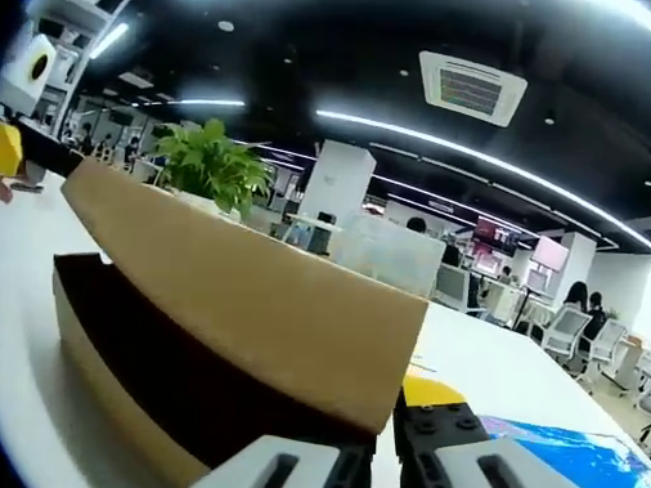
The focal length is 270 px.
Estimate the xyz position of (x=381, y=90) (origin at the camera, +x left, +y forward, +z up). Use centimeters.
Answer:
(-60.9, 291.4, 190.2)

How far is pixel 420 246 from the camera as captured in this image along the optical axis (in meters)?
1.104

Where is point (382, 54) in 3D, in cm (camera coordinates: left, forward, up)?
(-47.6, 220.9, 192.3)

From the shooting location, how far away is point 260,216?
5403 mm

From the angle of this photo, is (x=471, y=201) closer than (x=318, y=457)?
No

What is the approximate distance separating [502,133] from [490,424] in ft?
11.473

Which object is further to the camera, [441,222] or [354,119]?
[441,222]

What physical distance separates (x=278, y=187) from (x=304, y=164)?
0.701 m

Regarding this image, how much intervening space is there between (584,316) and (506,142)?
2.305 m

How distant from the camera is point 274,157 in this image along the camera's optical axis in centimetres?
543.6

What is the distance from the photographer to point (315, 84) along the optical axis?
3296mm

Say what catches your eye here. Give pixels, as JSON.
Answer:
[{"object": "shoe box lid", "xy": [252, 307]}]

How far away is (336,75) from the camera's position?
9.589ft

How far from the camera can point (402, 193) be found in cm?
499.5

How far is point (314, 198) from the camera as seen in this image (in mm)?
5389

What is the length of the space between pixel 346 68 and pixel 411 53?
0.906 metres

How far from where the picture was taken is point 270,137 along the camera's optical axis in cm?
530.0

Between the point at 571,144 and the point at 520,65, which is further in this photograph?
the point at 571,144
